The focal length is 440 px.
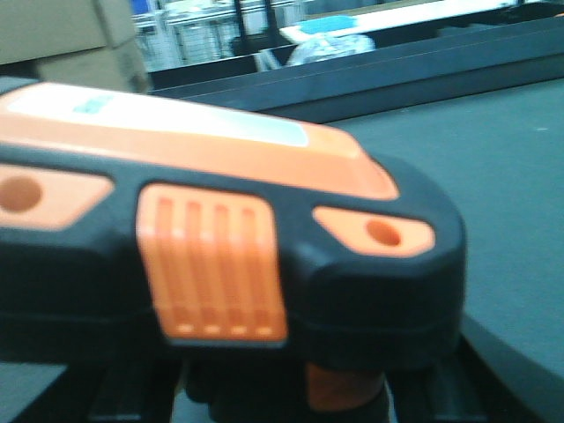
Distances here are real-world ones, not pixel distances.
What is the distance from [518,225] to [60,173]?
0.417 metres

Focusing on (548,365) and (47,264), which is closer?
(47,264)

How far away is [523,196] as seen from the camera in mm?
442

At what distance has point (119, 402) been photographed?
0.261 ft

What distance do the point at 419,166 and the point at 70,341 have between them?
540 mm

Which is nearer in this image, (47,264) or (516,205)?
(47,264)

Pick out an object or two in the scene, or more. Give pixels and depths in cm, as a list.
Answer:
- scanner gun (221, 239): 6.2 cm

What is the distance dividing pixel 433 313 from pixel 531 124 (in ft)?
2.101

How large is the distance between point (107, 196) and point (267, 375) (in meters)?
0.054

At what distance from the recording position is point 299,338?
66mm

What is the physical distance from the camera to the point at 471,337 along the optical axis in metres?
0.082

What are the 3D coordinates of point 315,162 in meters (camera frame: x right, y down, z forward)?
(0.006, -0.006, 0.078)

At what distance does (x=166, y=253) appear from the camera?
60 millimetres

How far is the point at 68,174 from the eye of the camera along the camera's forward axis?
63 millimetres

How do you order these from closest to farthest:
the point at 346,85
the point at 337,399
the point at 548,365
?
the point at 337,399 < the point at 548,365 < the point at 346,85

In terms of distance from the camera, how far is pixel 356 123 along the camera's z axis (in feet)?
2.402

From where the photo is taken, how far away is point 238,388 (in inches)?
3.72

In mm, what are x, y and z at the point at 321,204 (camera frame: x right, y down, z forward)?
(6, 1, 69)
